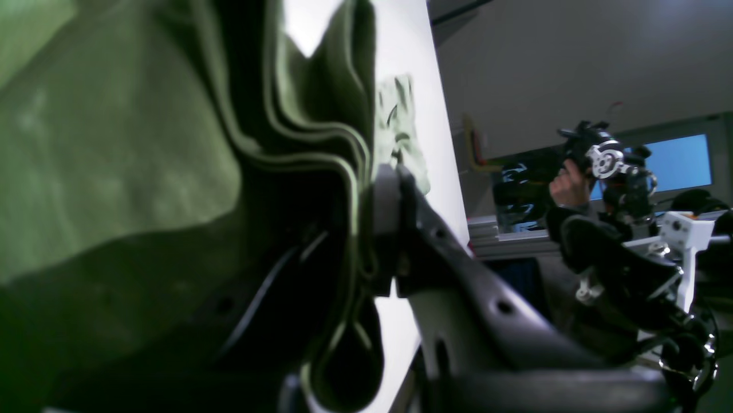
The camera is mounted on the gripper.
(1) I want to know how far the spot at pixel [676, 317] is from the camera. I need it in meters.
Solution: 0.318m
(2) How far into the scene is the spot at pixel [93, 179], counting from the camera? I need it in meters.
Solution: 0.104m
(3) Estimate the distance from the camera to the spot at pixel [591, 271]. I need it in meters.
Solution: 0.338m
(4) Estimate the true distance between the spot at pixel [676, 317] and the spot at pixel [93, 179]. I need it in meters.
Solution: 0.479m
